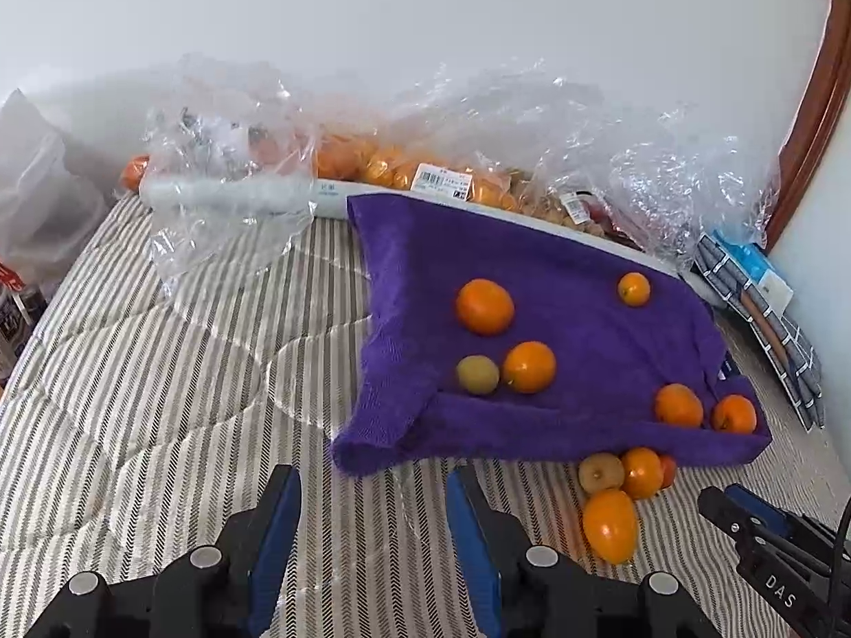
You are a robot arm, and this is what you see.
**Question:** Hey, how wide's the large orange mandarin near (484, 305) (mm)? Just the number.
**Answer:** 40

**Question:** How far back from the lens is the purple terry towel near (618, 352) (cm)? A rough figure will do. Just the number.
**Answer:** 30

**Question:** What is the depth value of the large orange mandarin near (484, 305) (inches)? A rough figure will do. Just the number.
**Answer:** 11

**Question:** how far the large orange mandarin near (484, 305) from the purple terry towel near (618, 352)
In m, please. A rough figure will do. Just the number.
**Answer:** 0.13

